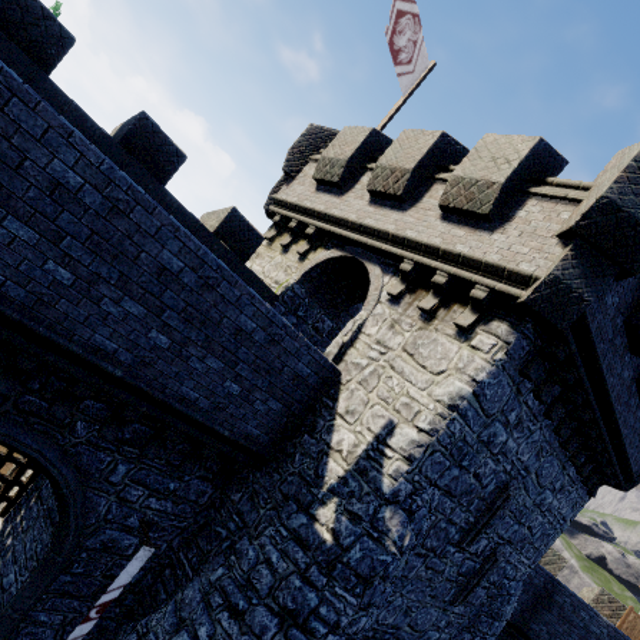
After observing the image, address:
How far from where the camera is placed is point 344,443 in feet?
30.8

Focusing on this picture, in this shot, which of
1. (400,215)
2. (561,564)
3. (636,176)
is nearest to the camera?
(636,176)

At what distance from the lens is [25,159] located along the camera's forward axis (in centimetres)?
574

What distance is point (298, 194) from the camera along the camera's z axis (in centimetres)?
1502

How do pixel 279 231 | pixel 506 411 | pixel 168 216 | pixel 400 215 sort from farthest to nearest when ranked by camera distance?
pixel 279 231 > pixel 400 215 > pixel 506 411 > pixel 168 216

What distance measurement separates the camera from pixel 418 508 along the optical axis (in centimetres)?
875

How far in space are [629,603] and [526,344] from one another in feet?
277

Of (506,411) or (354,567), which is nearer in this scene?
(354,567)

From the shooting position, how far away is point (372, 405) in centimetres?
954

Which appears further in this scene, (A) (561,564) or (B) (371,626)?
(A) (561,564)

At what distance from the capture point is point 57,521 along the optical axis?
8243 millimetres

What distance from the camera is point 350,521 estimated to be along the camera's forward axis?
8294mm

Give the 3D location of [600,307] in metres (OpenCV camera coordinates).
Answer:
(5.06, -0.19, 8.87)

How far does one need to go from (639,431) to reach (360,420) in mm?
8732

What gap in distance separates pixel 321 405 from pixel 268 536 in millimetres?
2997

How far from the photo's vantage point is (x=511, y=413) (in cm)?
964

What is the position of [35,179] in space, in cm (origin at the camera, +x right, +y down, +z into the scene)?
(-374, -182, 587)

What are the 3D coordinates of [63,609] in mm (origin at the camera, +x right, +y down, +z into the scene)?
(-5531, 6241, 8926)

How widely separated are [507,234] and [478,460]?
4.61 meters

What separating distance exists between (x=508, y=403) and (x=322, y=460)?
391cm

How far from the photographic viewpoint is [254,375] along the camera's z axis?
9053 millimetres

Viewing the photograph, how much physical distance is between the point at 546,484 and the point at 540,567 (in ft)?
28.5

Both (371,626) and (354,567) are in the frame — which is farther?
(371,626)
